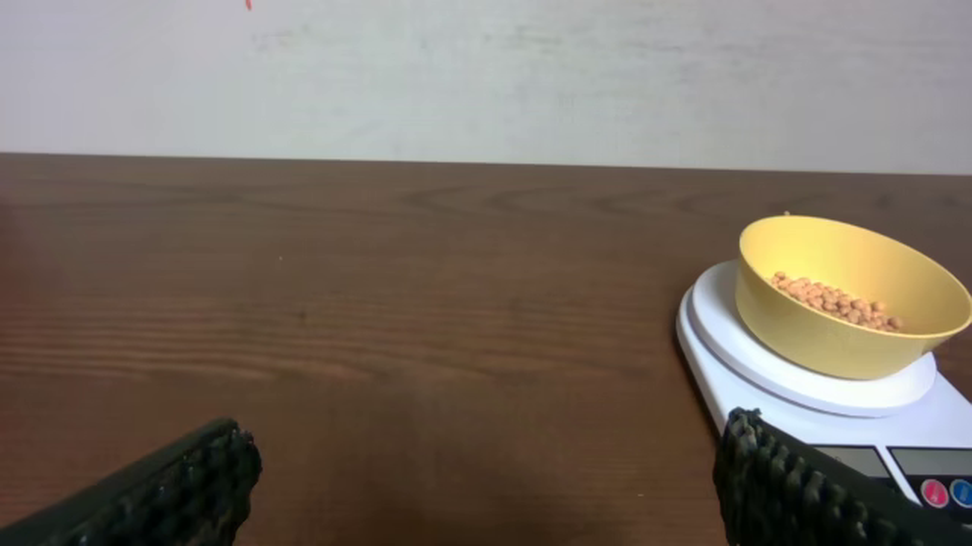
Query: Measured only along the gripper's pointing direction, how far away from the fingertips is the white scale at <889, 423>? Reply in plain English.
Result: Ignoring sideways offset, the white scale at <889, 423> is ahead of the fingertips along the approach axis by 13.6 cm.
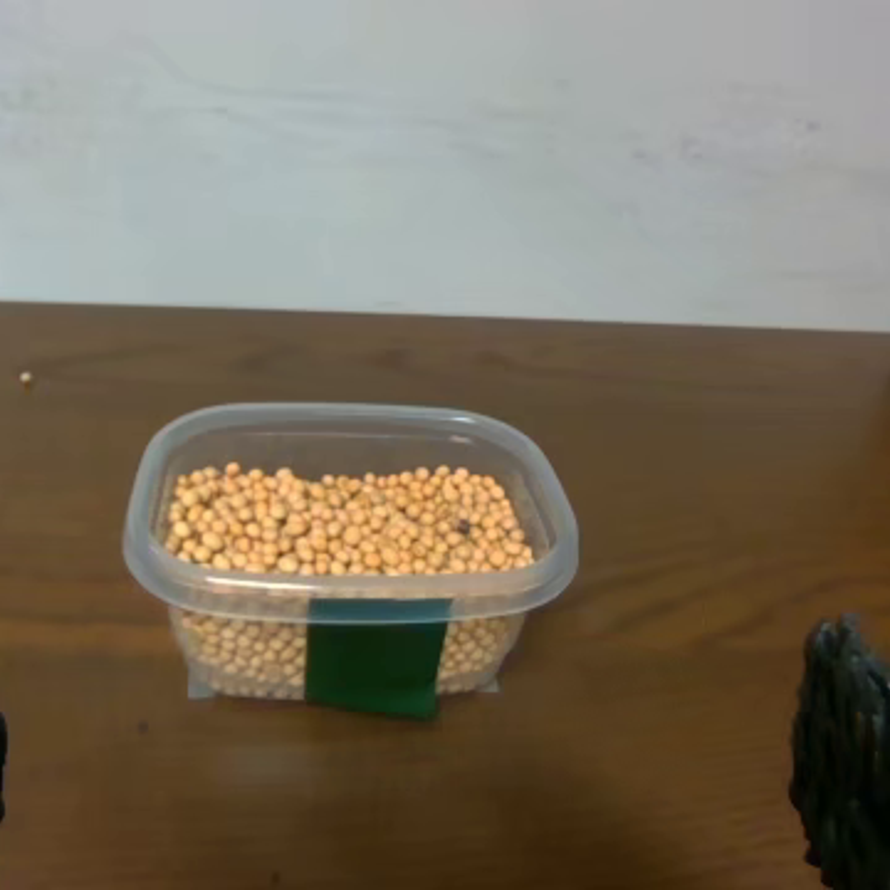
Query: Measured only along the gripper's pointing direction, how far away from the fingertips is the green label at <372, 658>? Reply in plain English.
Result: Ignoring sideways offset, the green label at <372, 658> is ahead of the fingertips along the approach axis by 14.3 cm.
